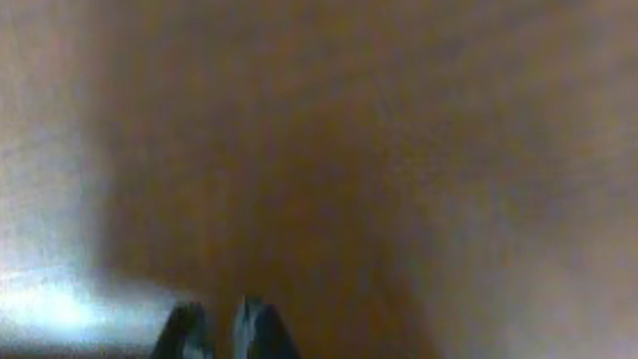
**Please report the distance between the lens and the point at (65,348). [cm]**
It's about 11.1 cm away.

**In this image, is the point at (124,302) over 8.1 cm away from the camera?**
yes

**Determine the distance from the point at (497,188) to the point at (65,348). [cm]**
6.7 cm

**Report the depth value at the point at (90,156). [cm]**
Looks like 10.3 cm.

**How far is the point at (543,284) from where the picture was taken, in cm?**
Maybe 10.9 cm.

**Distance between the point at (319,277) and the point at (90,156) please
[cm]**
Just about 3.7 cm.

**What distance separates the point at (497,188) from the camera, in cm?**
Somewhere near 10.5 cm.

